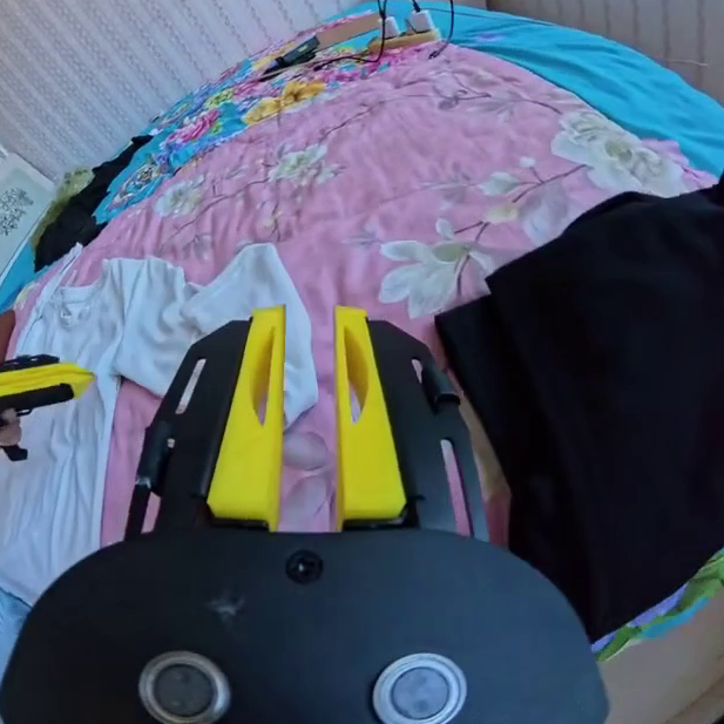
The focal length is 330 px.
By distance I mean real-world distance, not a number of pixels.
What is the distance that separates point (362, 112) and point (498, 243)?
12.84 inches

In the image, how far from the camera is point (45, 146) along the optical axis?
3.059ft

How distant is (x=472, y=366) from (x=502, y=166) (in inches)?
8.61

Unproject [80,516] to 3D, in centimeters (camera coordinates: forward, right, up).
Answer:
(23.6, -26.6, -17.0)

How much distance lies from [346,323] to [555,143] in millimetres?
331

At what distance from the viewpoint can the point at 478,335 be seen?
20.2cm

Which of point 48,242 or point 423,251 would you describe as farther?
point 48,242

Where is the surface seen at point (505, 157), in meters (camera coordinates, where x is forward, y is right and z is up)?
(0.280, 0.153, 0.194)

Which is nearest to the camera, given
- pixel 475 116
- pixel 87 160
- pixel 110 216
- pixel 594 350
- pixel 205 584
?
pixel 205 584

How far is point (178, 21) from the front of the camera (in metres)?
0.753

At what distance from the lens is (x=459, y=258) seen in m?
0.244

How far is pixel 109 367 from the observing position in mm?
308

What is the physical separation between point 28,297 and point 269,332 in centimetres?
100.0

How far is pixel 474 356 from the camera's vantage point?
198mm

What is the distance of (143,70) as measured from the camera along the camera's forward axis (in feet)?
2.878

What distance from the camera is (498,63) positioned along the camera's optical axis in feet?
1.159

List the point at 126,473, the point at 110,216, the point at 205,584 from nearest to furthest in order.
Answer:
the point at 205,584 < the point at 126,473 < the point at 110,216

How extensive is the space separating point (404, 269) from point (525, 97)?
0.305 m

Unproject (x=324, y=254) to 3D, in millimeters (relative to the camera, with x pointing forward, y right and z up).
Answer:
(285, -32, 96)

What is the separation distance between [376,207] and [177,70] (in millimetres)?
1529

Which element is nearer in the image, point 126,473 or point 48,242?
point 126,473

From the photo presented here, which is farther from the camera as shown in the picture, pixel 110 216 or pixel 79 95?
pixel 79 95

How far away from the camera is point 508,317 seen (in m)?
0.190
